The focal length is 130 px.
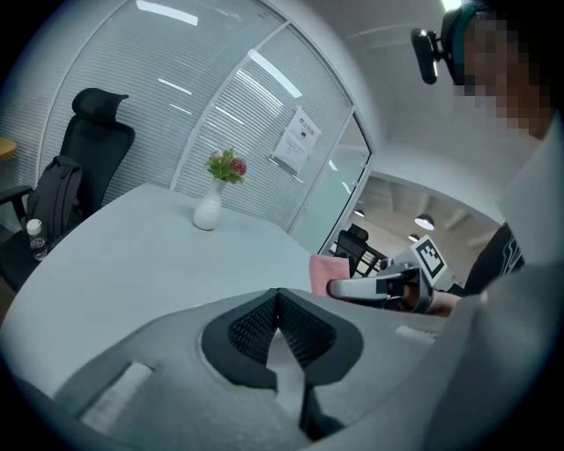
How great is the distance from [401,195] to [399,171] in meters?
2.035

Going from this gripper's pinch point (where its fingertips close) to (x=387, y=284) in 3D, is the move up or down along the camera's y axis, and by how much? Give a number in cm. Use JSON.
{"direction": "down", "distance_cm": 2.7}

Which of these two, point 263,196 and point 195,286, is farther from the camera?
point 263,196

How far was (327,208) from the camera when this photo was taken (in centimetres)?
187.7

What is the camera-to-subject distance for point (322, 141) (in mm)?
1214

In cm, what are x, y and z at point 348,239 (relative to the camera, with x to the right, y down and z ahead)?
(100.2, 23.5, 184.1)

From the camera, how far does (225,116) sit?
2.273 ft

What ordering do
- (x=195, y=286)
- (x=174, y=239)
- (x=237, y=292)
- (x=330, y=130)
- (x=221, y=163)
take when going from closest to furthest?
1. (x=195, y=286)
2. (x=237, y=292)
3. (x=174, y=239)
4. (x=221, y=163)
5. (x=330, y=130)

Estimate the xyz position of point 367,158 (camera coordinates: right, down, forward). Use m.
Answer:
(1.521, -1.142, 1.974)

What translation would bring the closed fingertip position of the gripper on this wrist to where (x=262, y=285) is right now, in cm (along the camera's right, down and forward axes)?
(-6.2, 12.6, 24.7)

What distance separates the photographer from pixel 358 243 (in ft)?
5.852

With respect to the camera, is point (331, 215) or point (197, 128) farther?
point (331, 215)

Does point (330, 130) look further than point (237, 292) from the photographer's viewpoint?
Yes

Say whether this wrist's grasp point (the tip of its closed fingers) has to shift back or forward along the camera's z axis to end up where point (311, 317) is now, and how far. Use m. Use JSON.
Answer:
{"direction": "back", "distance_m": 0.048}

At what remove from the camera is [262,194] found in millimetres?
1100

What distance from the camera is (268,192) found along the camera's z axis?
113.1 cm

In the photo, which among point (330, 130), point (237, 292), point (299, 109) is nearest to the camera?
point (237, 292)

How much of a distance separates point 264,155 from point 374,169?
2.111m

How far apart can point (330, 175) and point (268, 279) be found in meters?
1.613

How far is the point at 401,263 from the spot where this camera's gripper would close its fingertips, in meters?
0.193

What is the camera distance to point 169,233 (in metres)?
0.340

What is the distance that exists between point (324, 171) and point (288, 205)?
58.2cm

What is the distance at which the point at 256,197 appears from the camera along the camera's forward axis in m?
1.080

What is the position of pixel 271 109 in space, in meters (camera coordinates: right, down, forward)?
(-0.070, -0.867, 0.826)

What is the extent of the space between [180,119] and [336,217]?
7.313 feet

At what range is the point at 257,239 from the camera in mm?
675

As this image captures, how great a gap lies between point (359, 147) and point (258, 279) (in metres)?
2.365
